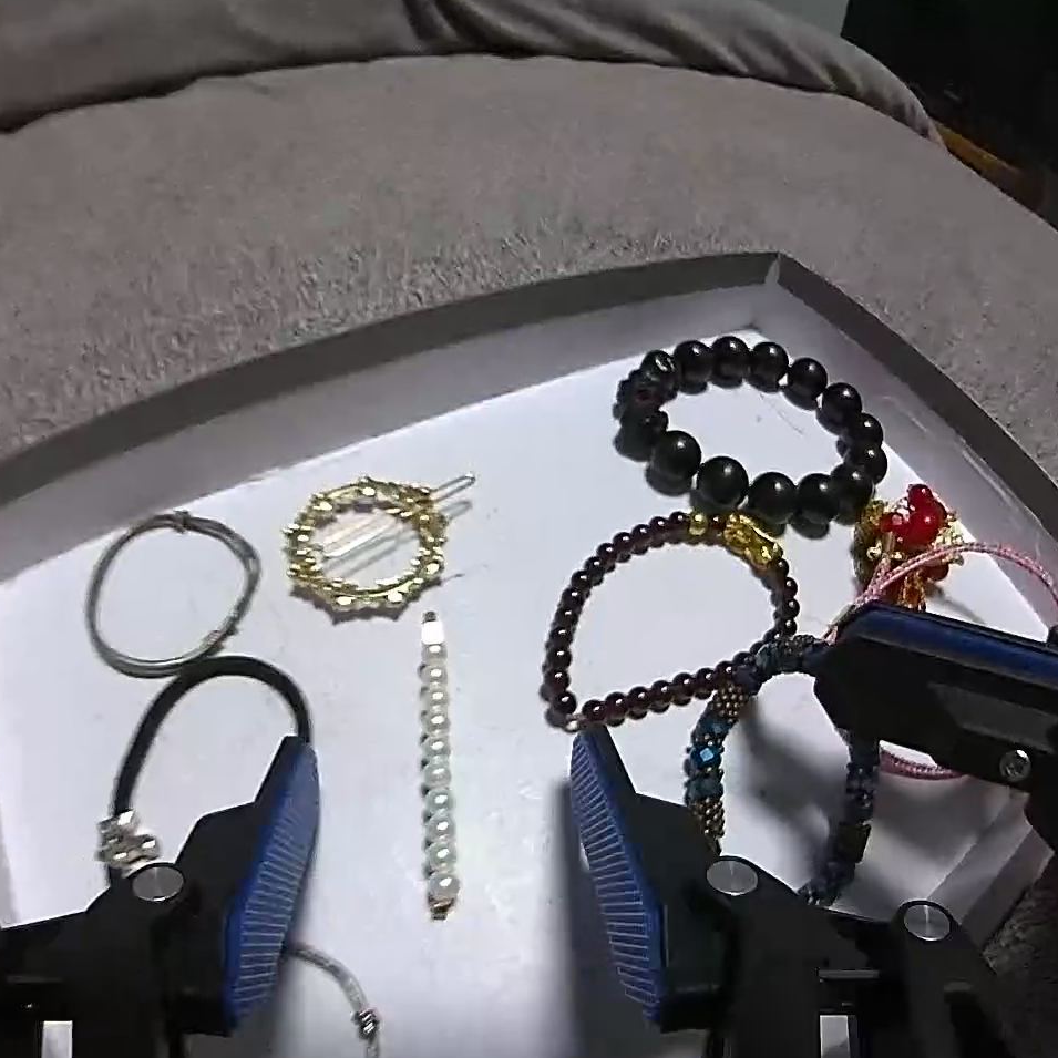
Q: Is the round gold hair clip more than 10 centimeters wide, edge to edge?
A: No.
Q: Which is nearest the camera out of the grey bedspread @ <88, 52> and the round gold hair clip?
A: The round gold hair clip.
